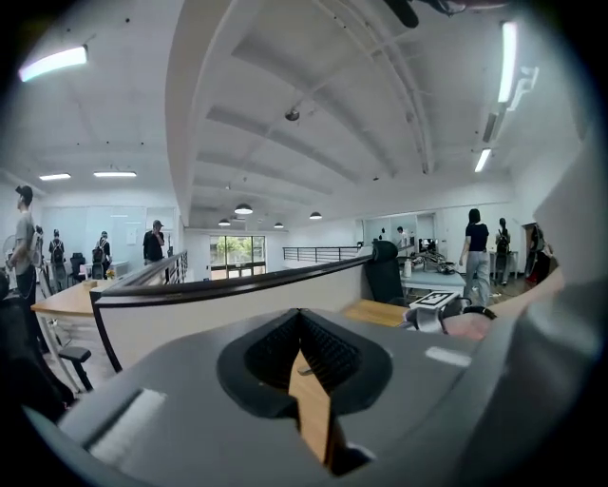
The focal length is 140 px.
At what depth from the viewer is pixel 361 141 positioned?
2780 mm

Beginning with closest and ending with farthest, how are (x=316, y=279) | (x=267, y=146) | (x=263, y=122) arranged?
1. (x=316, y=279)
2. (x=263, y=122)
3. (x=267, y=146)

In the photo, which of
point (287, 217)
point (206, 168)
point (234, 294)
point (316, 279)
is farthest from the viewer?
point (287, 217)

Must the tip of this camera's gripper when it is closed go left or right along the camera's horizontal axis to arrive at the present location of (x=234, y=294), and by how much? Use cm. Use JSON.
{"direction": "left", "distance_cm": 22.0}

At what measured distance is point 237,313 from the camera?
41.7 centimetres

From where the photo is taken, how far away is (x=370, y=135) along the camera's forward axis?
276.0 centimetres

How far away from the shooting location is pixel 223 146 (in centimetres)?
293.7

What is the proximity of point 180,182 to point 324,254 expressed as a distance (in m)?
5.18

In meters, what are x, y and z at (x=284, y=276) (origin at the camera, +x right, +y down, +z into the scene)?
(-0.071, 0.150, 0.605)

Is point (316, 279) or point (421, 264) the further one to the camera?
point (421, 264)

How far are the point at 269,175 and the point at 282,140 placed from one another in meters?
1.55

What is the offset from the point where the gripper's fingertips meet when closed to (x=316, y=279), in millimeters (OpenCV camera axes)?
(67, 127, 559)

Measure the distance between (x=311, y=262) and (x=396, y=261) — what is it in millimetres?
4853

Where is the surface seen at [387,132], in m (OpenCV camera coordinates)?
(1.979, -2.505, 2.542)

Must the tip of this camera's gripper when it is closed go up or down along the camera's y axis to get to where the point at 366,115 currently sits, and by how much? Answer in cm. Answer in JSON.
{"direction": "up", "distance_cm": 256.6}

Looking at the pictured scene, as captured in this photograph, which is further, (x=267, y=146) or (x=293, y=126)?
(x=267, y=146)

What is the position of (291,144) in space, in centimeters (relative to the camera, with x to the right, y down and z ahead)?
(-24.7, -243.6, 318.9)

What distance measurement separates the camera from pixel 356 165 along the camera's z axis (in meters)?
4.29

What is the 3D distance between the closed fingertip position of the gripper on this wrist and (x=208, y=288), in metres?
0.43

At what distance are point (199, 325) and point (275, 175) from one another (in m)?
4.93

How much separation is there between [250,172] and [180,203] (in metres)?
2.20

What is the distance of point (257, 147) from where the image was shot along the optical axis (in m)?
3.23

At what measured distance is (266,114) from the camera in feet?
7.56

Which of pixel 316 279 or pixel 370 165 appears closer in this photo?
pixel 316 279

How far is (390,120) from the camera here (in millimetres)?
2140

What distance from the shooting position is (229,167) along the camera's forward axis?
3785mm

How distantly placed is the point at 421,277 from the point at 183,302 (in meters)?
1.87
